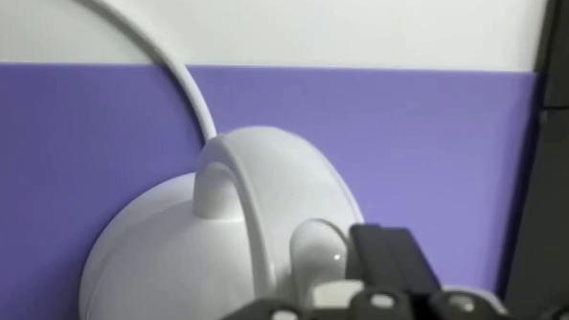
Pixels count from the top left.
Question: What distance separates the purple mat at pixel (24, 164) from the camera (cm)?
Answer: I'd say 32.2 cm.

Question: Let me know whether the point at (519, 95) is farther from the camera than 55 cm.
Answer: no

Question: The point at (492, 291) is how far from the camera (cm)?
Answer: 42.4 cm.

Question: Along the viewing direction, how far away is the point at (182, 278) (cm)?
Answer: I'd say 26.3 cm.

